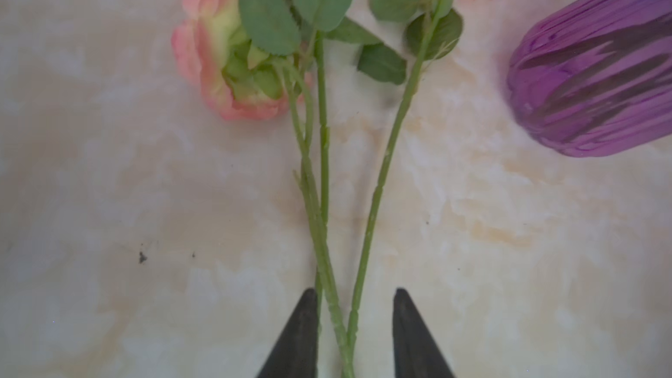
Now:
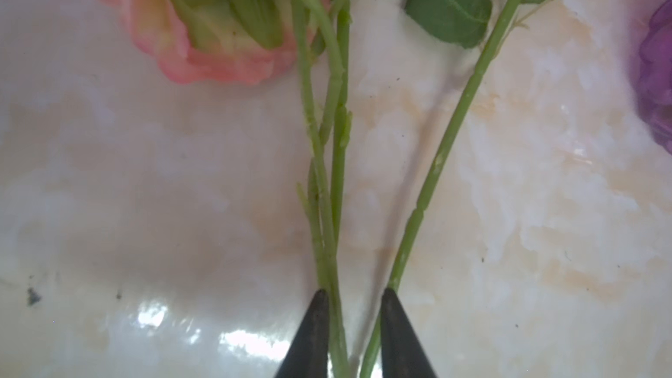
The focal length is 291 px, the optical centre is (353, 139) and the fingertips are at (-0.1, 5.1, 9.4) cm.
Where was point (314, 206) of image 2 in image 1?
[305, 184]
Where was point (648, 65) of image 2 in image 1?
[512, 91]
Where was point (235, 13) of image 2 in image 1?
[256, 82]
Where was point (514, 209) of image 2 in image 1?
[443, 188]
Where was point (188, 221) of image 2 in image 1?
[235, 205]
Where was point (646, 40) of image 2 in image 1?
[508, 77]
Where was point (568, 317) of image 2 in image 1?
[495, 262]
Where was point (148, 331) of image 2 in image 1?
[211, 278]
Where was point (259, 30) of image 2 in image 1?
[269, 89]
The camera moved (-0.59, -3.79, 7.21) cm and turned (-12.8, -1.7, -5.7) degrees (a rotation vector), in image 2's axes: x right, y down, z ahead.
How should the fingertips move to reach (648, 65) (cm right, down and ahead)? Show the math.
In image 1: (512, 91)
Lens distortion: small
Corrected for the turn = (512, 91) rotated by (12.8, 1.7, 5.7) degrees = (541, 37)
Parallax in x = 541 - 648 = -107 px
Pixels from centre = 541 - 353 = 188 px
Depth = (focal length × move right - pixels from centre × move ahead) / parallax = (291 × (-0.59) - 188 × 7.21) / (-107) = (-171.69 - 1355.48) / (-107) = -1527.17 / (-107) = 14.3 cm
Right of the camera ≈ 14.6 cm
Down from the camera ≈ -3.4 cm
Offset = (right, down, depth) - fingertips = (14.6, -3.4, 14.3) - (-0.1, 5.1, 9.4) = (14.7, -8.5, 4.9) cm
Between the fingers? no
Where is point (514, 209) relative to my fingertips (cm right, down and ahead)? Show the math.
In image 1: (443, 188)
Lens distortion: small
Corrected for the turn = (443, 188) rotated by (12.8, 1.7, 5.7) degrees = (449, 132)
Parallax in y = 132 - 209 = -77 px
Pixels from centre = 132 - 139 = -7 px
Depth = (focal length × move down - pixels from centre × move ahead) / parallax = (291 × (-3.79) - (-7) × 7.21) / (-77) = (-1102.89 - (-50.47)) / (-77) = -1052.42 / (-77) = 13.7 cm
Right of the camera ≈ 7.7 cm
Down from the camera ≈ 3.1 cm
Offset = (right, down, depth) - fingertips = (7.7, 3.1, 13.7) - (-0.1, 5.1, 9.4) = (7.8, -2.0, 4.3) cm
Between the fingers? no
